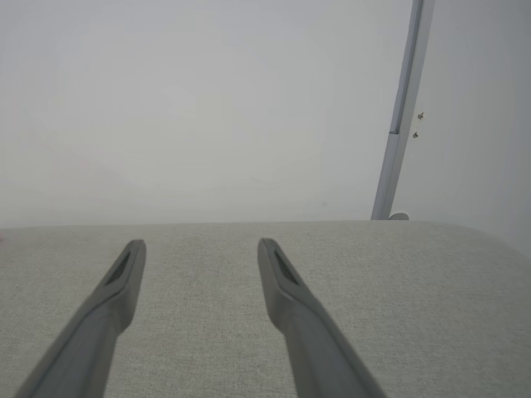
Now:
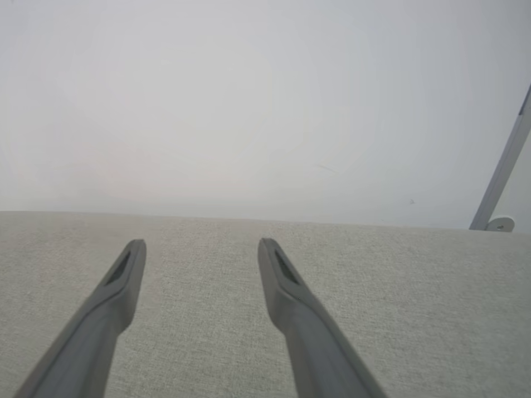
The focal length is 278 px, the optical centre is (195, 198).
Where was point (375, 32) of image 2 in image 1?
[280, 78]
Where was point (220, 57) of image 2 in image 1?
[168, 95]
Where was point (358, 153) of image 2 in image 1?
[279, 167]
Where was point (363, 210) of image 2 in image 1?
[288, 212]
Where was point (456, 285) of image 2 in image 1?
[332, 253]
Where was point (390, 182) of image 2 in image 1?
[306, 189]
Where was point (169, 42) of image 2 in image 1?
[127, 83]
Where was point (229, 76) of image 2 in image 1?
[176, 110]
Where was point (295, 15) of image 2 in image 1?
[222, 66]
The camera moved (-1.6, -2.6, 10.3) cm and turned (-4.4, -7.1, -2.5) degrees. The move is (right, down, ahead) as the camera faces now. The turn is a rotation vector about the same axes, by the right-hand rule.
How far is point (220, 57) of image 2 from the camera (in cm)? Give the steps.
Same point in image 1: (168, 95)
Lens distortion: small
Corrected for the turn = (168, 95) rotated by (4.4, 7.1, 2.5) degrees = (207, 70)
Shift in x = 207 - 220 = -13 px
Pixels from centre = 207 - 195 = 12 px
Depth = (focal length × move right - pixels from centre × move ahead) / shift = (278 × (-1.6) - 12 × 10.3) / (-13) = (-444.8 - 123.6) / (-13) = -568.4 / (-13) = 43.7 cm
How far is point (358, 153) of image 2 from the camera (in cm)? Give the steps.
Same point in image 1: (279, 167)
Lens distortion: small
Corrected for the turn = (279, 167) rotated by (4.4, 7.1, 2.5) degrees = (321, 148)
Shift in x = 321 - 358 = -37 px
Pixels from centre = 321 - 195 = 126 px
Depth = (focal length × move right - pixels from centre × move ahead) / shift = (278 × (-1.6) - 126 × 10.3) / (-37) = (-444.8 - 1297.8) / (-37) = -1742.6 / (-37) = 47.1 cm
